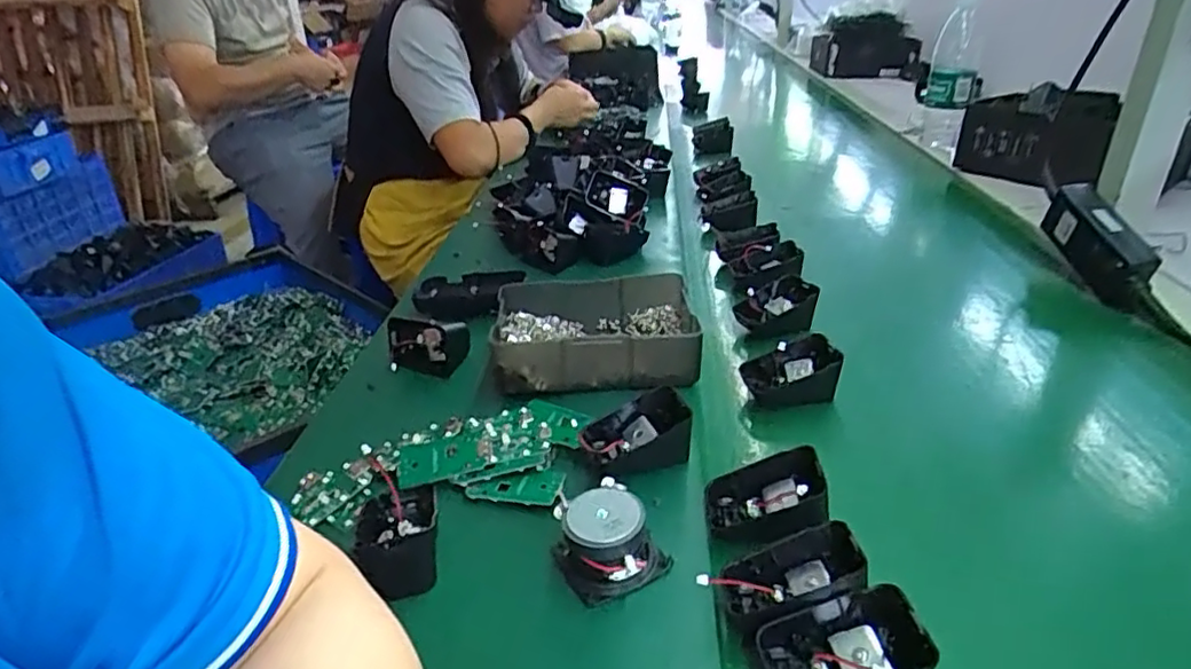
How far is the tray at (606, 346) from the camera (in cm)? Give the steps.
Edge pixels: (490, 338), (701, 329)
Real size ≈ 17.5 cm
Size in the image = √((701 - 490)² + (338 - 329)²) = 211 px
Focal length ≈ 680 px
Distance from the camera = focal length × real size / size in the image = 680 × 17.5 / 211 = 56.4 cm
